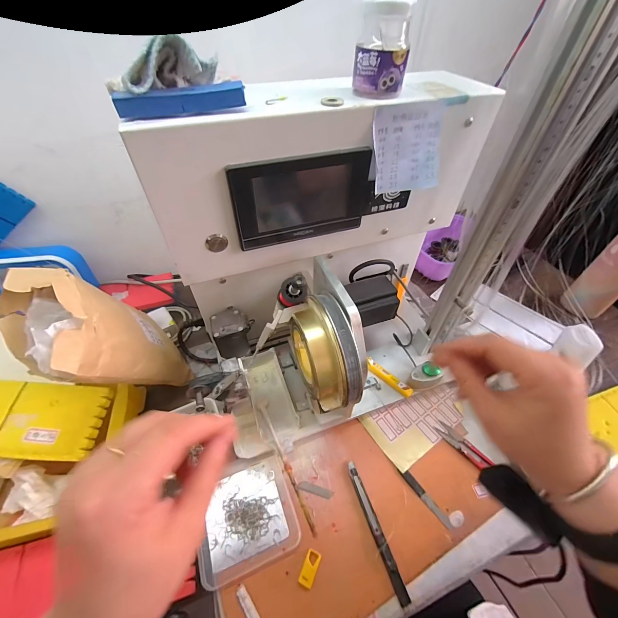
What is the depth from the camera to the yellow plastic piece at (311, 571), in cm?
30.1
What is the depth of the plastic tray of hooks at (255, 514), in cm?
33.5
